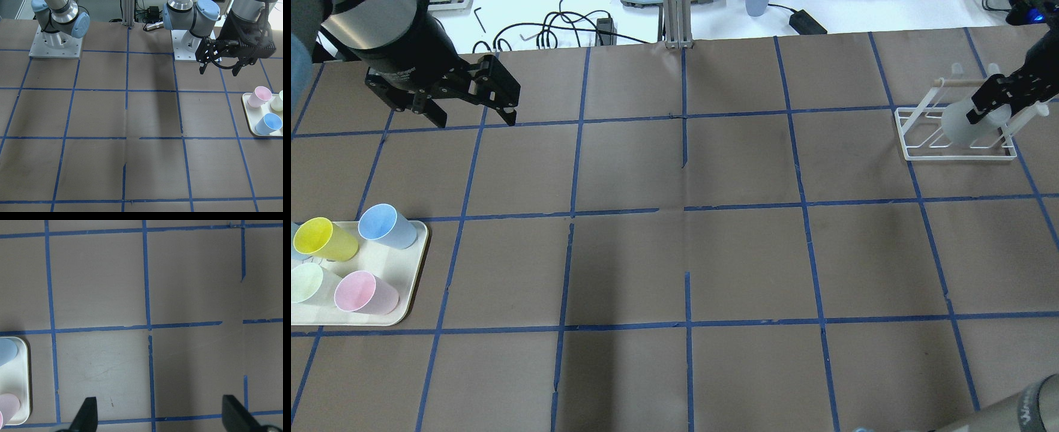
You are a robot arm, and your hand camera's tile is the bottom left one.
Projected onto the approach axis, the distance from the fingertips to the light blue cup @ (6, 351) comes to 29.5 centimeters.
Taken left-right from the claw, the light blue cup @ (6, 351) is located 32.0 centimeters to the left.
